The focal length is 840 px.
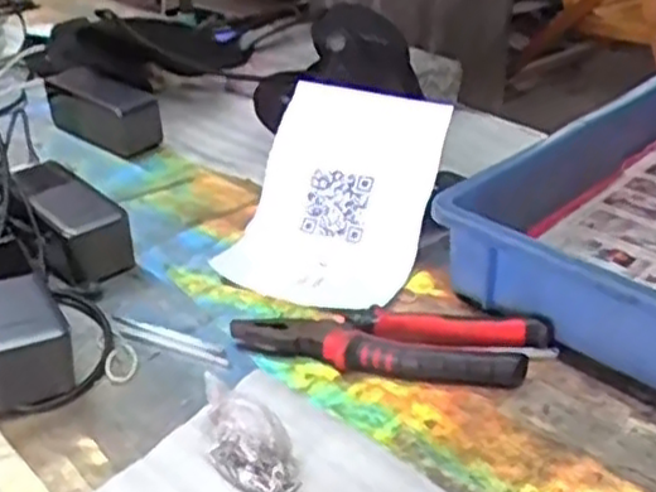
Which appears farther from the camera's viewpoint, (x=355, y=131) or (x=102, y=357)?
(x=355, y=131)

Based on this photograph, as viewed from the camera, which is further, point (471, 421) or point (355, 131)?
point (355, 131)

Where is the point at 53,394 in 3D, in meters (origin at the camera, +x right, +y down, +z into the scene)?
(-0.176, 0.095, 0.547)

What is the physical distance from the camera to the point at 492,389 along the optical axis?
55.4 centimetres

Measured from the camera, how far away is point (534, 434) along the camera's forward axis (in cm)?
51.9

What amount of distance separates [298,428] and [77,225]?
0.809 feet

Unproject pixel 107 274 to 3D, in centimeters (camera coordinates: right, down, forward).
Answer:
(-17.2, 2.2, 66.6)

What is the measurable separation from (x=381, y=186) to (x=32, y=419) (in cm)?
32.1

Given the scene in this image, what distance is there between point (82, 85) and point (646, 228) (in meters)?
0.57

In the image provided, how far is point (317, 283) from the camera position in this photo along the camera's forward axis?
25.93 inches

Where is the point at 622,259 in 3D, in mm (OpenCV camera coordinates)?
(245, 11, 689)

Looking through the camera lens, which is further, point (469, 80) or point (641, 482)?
point (469, 80)

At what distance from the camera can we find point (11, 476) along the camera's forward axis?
48.8 centimetres

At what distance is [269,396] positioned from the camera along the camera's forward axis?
55.0cm

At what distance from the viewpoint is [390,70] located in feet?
2.63

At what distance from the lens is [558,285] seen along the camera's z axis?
55.4 cm

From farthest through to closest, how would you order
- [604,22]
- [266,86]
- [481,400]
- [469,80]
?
[604,22]
[469,80]
[266,86]
[481,400]

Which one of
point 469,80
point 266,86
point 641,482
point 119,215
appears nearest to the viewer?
point 641,482

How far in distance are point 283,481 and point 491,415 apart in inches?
5.52

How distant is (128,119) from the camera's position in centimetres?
84.4

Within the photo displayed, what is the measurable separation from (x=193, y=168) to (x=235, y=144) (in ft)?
0.23

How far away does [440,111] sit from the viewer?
0.70m

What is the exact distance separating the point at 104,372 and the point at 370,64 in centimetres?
39.0
